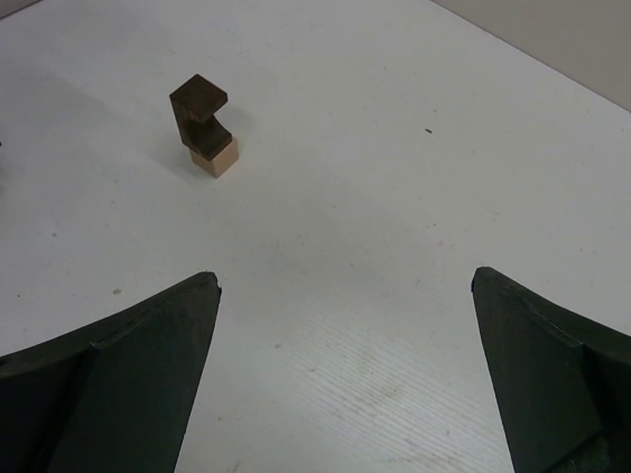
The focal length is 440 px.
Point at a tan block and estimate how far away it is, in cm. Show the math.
Location: (215, 167)
Endpoints: (199, 165), (238, 154)
Size in pixels = sqrt((238 - 199)^2 + (165 - 154)^2) = 41 px
True size ≈ 3.5 cm
Distance from the camera = focal length * true size / size in pixels = 440 * 3.5 / 41 = 37.6 cm
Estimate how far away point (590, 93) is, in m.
0.537
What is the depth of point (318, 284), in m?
0.367
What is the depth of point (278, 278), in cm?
36.3
